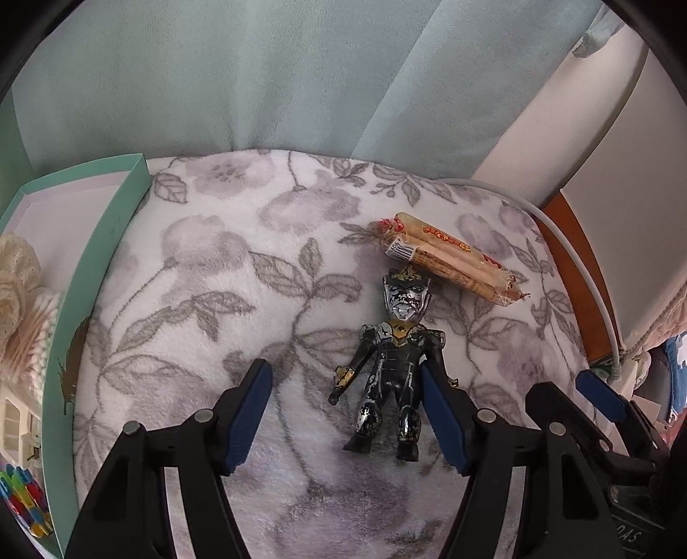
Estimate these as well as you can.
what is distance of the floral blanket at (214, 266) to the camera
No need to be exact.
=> Maybe 0.14 m.
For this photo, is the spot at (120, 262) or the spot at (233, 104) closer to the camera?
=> Looks like the spot at (120, 262).
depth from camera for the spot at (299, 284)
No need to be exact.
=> Roughly 0.15 m.
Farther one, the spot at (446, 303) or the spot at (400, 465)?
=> The spot at (446, 303).
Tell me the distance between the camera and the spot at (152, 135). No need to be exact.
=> It's 0.15 m away.
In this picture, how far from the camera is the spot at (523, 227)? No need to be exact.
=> Somewhere near 0.24 m.
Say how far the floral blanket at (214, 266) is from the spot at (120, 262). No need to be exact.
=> ~0.08 m
